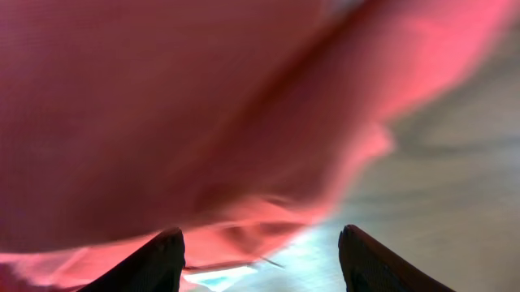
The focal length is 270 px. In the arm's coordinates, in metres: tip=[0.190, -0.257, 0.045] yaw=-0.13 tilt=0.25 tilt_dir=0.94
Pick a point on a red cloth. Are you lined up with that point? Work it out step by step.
Red cloth: pixel (158, 141)
Spot straight below the gripper: (248, 183)
Error right in the picture: about -0.048 m
Error up in the picture: about 0.025 m
Picture right, in the arm's axes = (cos(yaw), sin(yaw)) = (cos(-0.13), sin(-0.13)) = (0.992, -0.130)
Picture up, in the arm's axes = (-sin(yaw), cos(yaw)) = (0.130, 0.992)
Move = error right * picture right + error up * picture up = -0.048 * (0.992, -0.130) + 0.025 * (0.130, 0.992) = (-0.044, 0.031) m
New position = tip + move = (0.190, -0.257) + (-0.044, 0.031) = (0.146, -0.226) m
Distance to move = sqrt((-0.044)^2 + 0.031^2) = 0.054 m
Lined up (within 0.02 m)? 0.054 >= 0.02, so no
